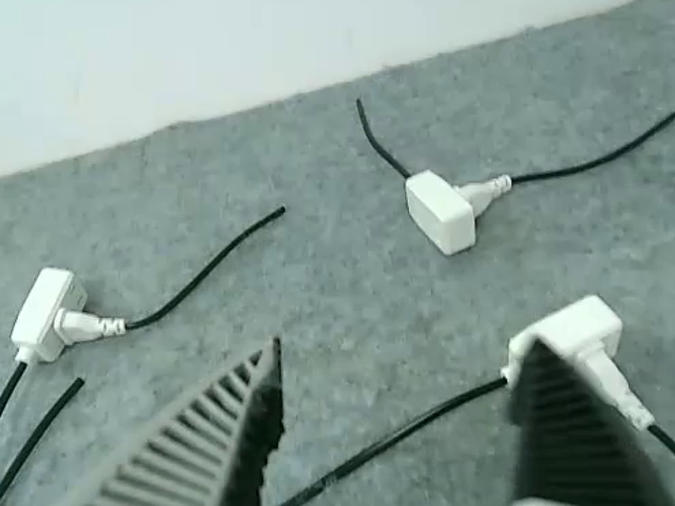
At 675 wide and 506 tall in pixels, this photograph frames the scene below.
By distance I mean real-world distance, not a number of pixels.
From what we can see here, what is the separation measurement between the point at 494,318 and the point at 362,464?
9.9cm

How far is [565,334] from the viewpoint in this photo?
261 mm

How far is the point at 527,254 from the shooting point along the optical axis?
13.22 inches

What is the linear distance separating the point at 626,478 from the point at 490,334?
8.90 inches

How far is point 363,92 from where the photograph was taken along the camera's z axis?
482 millimetres

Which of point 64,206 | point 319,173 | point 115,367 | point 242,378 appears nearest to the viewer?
point 242,378

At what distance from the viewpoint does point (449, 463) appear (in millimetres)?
271

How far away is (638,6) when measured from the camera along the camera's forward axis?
46.9 cm

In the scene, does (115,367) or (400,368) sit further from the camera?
(115,367)

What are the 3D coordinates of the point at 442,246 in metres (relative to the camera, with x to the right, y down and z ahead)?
(0.060, -0.004, 0.348)

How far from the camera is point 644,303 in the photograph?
0.298 meters

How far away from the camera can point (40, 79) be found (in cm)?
46.2

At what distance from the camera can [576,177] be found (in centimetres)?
36.5

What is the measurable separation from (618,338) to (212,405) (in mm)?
216

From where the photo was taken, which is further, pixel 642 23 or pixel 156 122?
pixel 156 122

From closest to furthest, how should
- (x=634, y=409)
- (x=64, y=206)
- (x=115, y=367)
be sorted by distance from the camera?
(x=634, y=409)
(x=115, y=367)
(x=64, y=206)

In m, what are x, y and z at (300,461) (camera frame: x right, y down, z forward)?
(-0.017, 0.097, 0.288)

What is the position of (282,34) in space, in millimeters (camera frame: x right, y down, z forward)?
(-42, -168, 475)

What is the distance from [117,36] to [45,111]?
3.36 inches

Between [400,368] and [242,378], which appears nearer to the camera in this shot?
[242,378]

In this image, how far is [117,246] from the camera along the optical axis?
1.395 ft

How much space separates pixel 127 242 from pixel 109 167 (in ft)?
0.330

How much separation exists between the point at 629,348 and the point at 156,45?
0.380 meters
